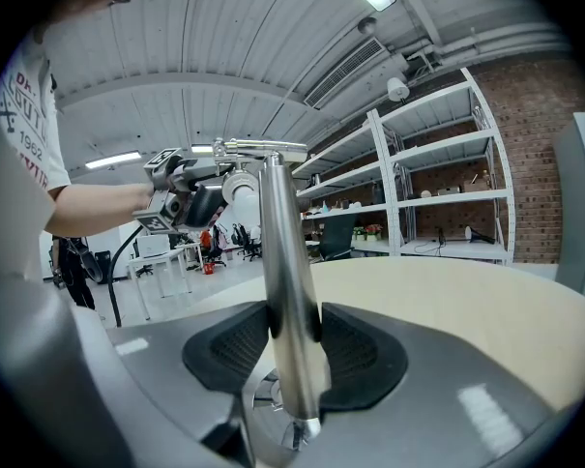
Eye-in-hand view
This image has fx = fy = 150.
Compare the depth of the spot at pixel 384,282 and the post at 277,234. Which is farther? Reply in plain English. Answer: The spot at pixel 384,282 lies farther out.
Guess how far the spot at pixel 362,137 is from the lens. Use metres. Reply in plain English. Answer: It's roughly 1.32 metres from the lens.
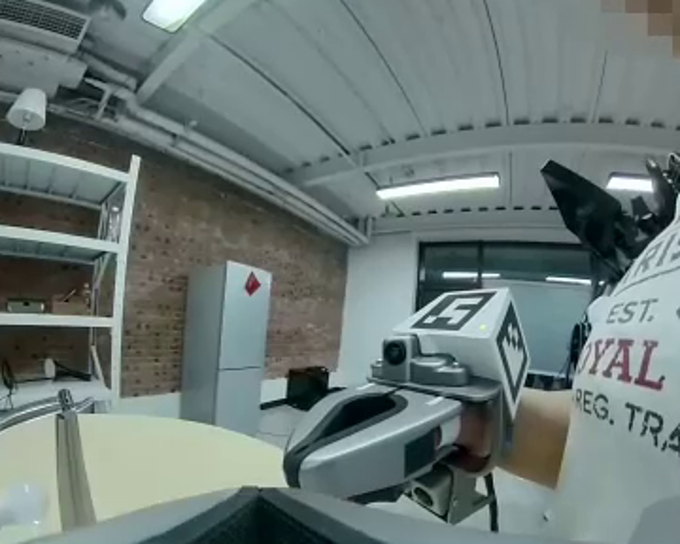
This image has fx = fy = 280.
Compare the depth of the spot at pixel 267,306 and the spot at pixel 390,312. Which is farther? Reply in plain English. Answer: The spot at pixel 390,312 lies farther out.
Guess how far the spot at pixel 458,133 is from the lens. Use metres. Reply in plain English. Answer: It's roughly 2.44 metres from the lens.
